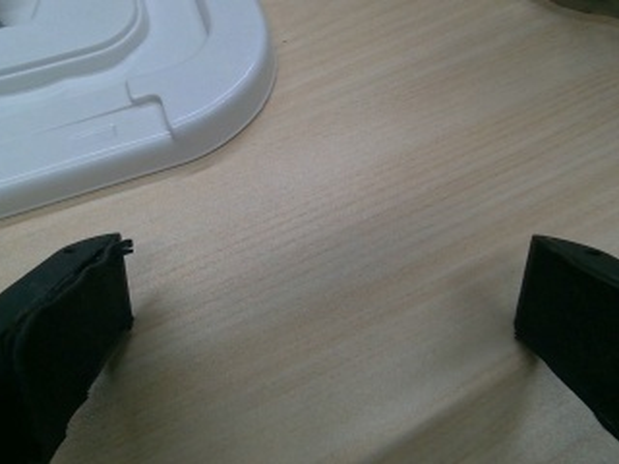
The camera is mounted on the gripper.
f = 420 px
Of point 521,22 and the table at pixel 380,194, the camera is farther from point 521,22.
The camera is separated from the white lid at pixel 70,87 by 12 centimetres.
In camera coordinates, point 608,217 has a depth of 11 centimetres.
